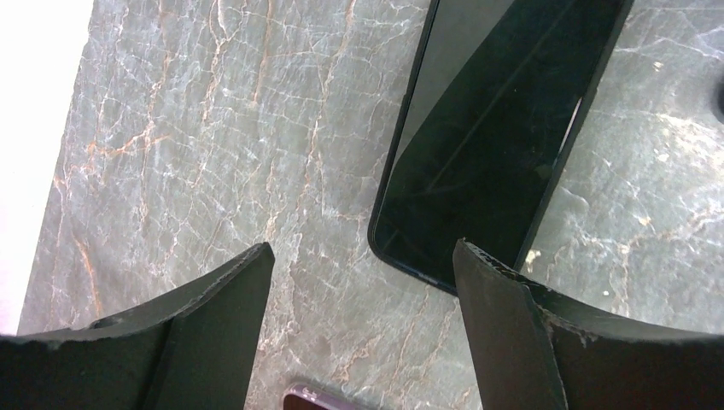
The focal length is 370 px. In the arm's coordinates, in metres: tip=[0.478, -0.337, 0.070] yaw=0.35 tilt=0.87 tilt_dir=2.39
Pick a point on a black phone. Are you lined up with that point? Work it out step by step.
Black phone: pixel (511, 59)
Spot straight below the gripper: (400, 234)
Offset right in the picture ≈ 0.048 m
Offset up in the picture ≈ 0.078 m
Picture right, in the arm's axes = (cos(yaw), sin(yaw)) = (cos(0.35), sin(0.35)) = (0.939, 0.343)
Picture up, in the arm's axes = (-sin(yaw), cos(yaw)) = (-0.343, 0.939)
Move = offset right * picture right + offset up * picture up = 0.048 * (0.939, 0.343) + 0.078 * (-0.343, 0.939) = (0.018, 0.090) m
Target = tip + move = (0.478, -0.337) + (0.018, 0.090) = (0.496, -0.247) m
Length of the move = sqrt(0.018^2 + 0.090^2) = 0.092 m
Lined up (within 0.02 m)? 0.092 >= 0.02, so no
